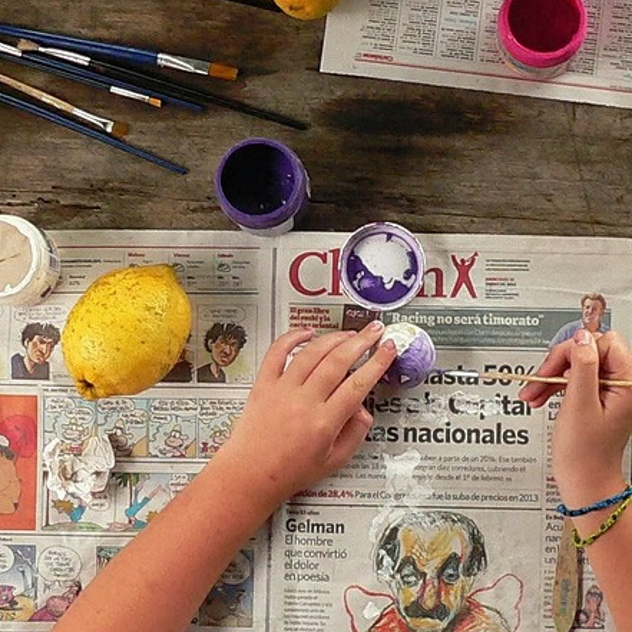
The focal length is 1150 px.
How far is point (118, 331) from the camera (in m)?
1.14
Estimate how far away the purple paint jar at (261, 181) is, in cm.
118.2
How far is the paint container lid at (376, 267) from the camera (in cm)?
120.3
